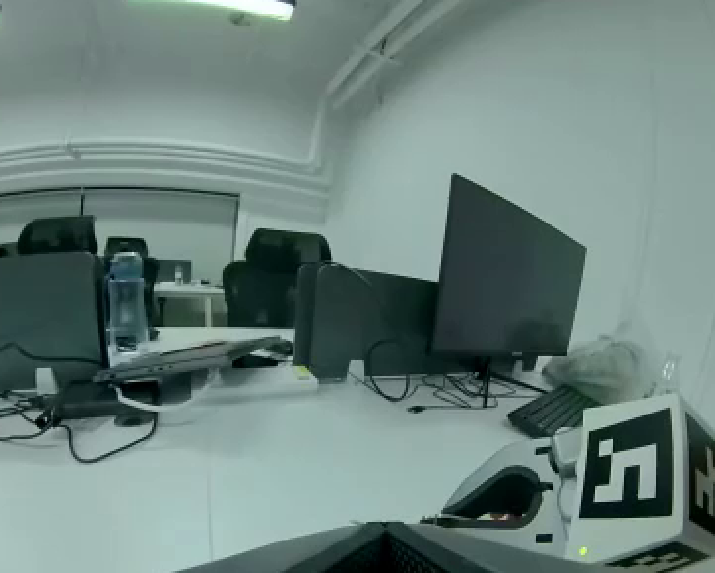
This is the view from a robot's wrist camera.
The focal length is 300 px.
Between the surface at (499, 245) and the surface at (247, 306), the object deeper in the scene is the surface at (247, 306).
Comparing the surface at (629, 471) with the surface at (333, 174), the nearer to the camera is the surface at (629, 471).
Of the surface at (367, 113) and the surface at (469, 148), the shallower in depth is the surface at (469, 148).
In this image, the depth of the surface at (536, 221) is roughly 2.3 ft.
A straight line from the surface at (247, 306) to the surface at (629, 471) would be 4.2 ft long.
